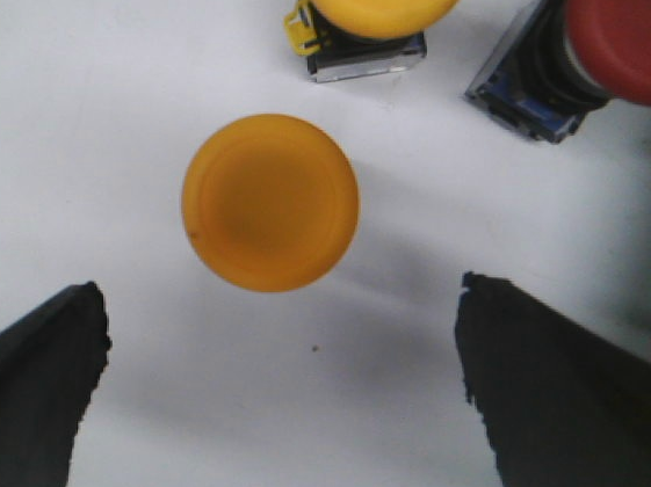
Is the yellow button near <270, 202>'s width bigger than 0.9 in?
Yes

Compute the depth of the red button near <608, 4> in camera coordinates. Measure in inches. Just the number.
4.6

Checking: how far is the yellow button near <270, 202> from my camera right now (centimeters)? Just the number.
12.0

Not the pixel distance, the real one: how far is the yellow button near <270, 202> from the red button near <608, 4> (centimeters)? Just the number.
8.0

